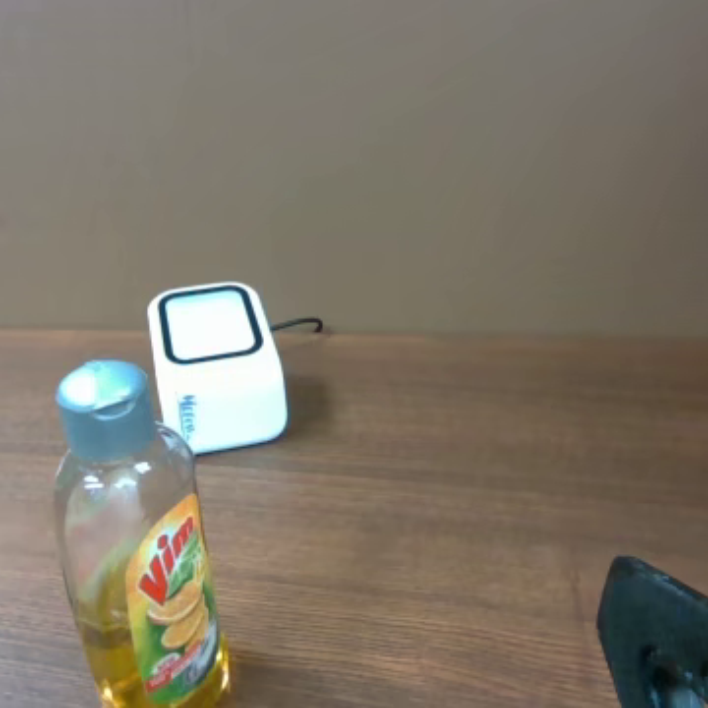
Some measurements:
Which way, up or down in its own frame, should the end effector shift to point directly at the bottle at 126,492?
down

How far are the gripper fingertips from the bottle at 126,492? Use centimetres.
14.7

